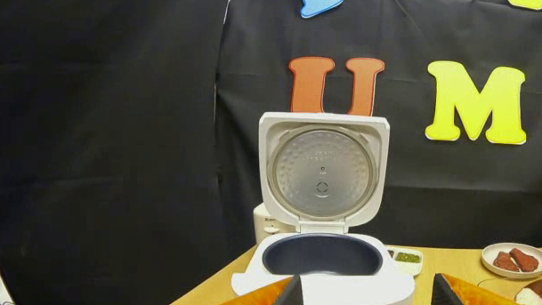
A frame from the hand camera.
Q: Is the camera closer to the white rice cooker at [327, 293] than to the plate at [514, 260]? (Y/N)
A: Y
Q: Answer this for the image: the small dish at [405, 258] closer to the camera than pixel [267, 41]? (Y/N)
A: Y
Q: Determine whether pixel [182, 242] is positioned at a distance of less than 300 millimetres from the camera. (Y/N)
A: N
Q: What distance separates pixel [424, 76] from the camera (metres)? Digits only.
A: 0.75
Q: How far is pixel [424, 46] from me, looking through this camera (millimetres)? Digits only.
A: 744
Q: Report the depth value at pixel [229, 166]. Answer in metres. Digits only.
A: 0.98
